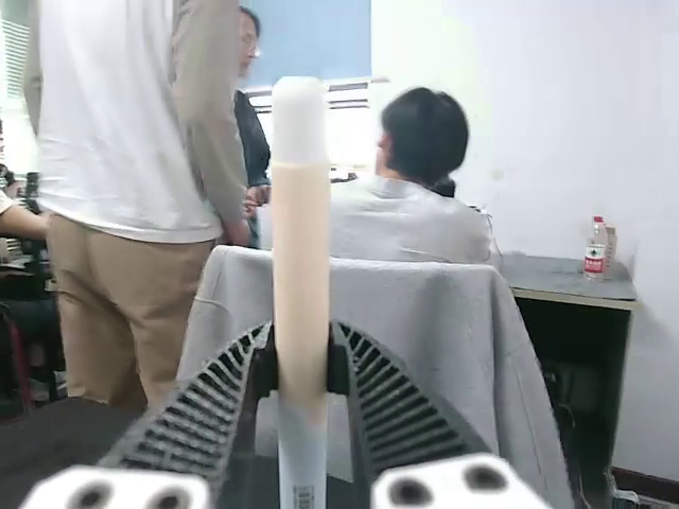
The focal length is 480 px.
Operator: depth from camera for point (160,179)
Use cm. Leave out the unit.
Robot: 91
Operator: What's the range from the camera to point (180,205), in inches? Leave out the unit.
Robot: 37
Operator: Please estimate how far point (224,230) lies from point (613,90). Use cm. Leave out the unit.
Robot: 141
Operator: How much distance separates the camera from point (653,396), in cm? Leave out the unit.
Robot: 151
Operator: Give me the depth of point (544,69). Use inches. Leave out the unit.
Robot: 68
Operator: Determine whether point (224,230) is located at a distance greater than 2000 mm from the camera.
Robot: no
